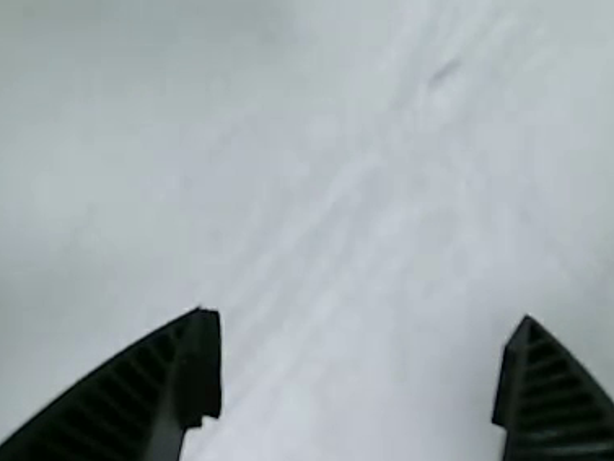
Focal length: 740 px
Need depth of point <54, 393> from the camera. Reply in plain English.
The camera is separated from point <54, 393> by 20.3 cm.
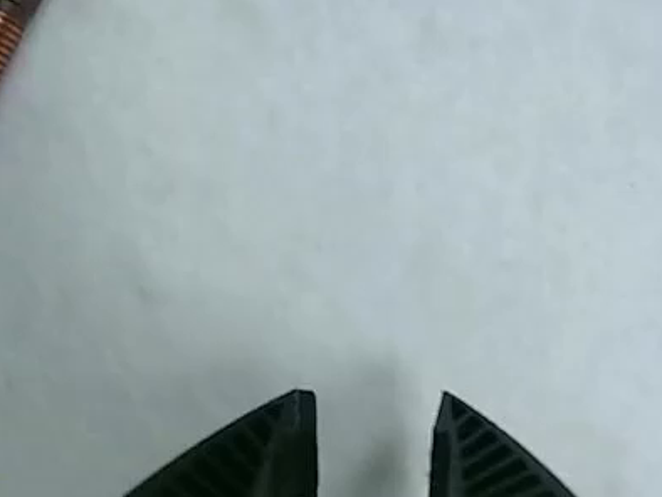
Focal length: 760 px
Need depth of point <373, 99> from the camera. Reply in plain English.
The camera is separated from point <373, 99> by 15.9 cm.
